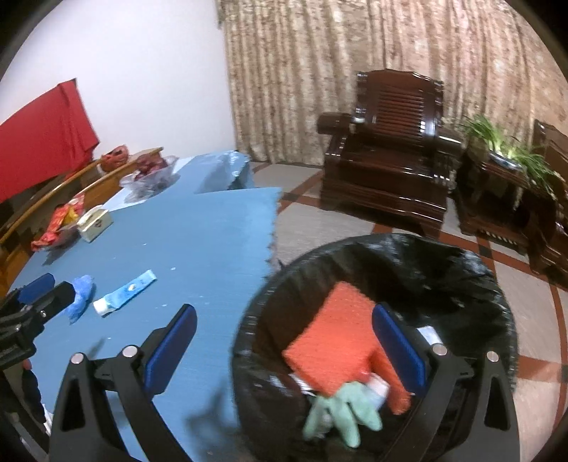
Q1. Next: pixel (412,138) or pixel (120,234), which is closer to the camera?
1: pixel (120,234) 2: pixel (412,138)
A1. 1

Q2. Estimate depth: pixel (297,198).
1: 346 centimeters 2: 77 centimeters 3: 732 centimeters 4: 163 centimeters
A2. 4

Q3. How much distance lies between pixel (438,221) and pixel (396,119), point to point?
1: 155 centimeters 2: 88 centimeters
A3. 2

Q4. Estimate the camera's range to pixel (433,348).
1: 12 centimeters 2: 6 centimeters 3: 21 centimeters 4: 40 centimeters
A4. 2

Q5. Is pixel (227,107) farther from the camera than pixel (396,119), or is it the other way around?
1: pixel (227,107) 2: pixel (396,119)
A5. 1

Q6. How far is pixel (438,221) from me, looking through this camera?
1: 100 centimeters 2: 140 centimeters
A6. 1

Q7. Next, the distance between pixel (297,198) and pixel (433,348).
1: 243 centimeters 2: 162 centimeters
A7. 2

